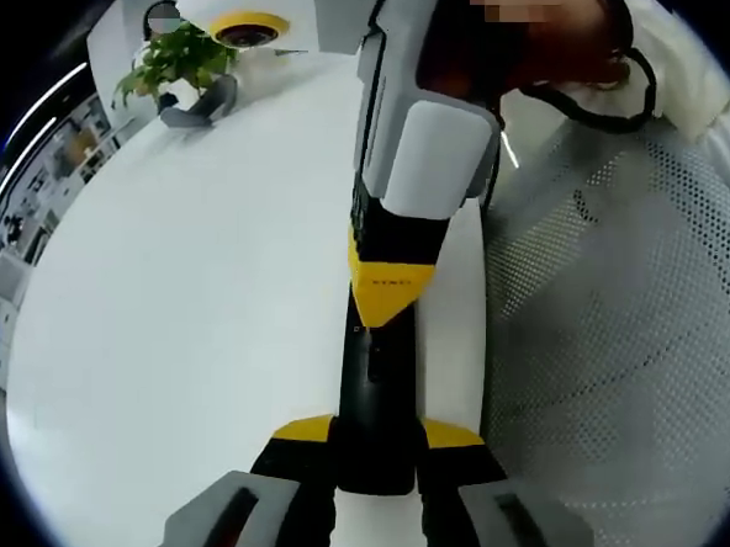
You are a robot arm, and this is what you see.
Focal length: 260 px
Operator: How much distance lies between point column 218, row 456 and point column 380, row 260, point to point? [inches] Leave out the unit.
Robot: 5.7
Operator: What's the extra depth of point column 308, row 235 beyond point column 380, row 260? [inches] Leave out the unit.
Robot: 4.3
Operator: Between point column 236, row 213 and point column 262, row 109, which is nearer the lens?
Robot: point column 236, row 213
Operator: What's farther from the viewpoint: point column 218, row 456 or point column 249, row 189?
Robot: point column 249, row 189
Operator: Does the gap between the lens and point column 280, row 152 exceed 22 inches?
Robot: nope
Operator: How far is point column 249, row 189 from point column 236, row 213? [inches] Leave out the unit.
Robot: 1.4
